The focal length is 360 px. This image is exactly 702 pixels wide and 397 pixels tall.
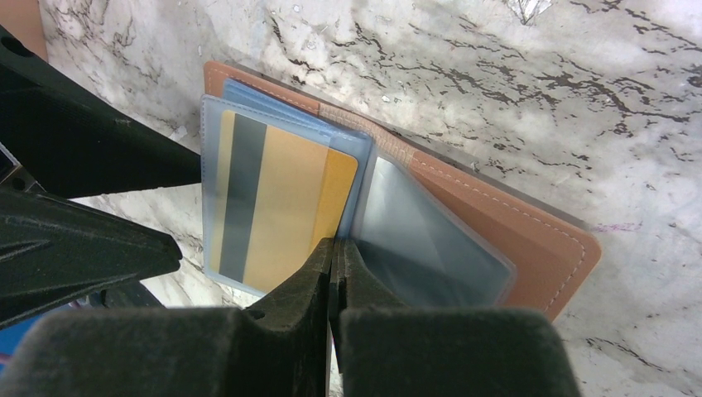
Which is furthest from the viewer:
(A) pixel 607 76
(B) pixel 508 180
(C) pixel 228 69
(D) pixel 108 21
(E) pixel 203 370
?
(D) pixel 108 21

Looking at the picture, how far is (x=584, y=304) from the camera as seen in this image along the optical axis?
0.354 ft

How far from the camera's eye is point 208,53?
167mm

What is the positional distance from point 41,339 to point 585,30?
0.115 metres

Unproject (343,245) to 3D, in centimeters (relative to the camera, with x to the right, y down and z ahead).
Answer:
(-0.4, 1.6, 13.2)

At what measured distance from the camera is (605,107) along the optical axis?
0.090 metres

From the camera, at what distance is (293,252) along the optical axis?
159mm

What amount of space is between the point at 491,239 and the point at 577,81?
51 mm

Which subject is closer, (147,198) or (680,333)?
(680,333)

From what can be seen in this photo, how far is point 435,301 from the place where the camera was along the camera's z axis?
0.433 feet

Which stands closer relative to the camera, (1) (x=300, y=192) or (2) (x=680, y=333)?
(2) (x=680, y=333)

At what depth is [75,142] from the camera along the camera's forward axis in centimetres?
14.2

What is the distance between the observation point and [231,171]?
14.7 cm

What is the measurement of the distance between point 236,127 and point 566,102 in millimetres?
112

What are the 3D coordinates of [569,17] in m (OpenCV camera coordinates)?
(0.054, -0.046, 0.088)

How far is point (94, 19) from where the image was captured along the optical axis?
0.216m

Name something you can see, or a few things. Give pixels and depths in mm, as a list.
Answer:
- grey card [422, 240]: 128 mm

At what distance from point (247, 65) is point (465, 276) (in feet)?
0.408
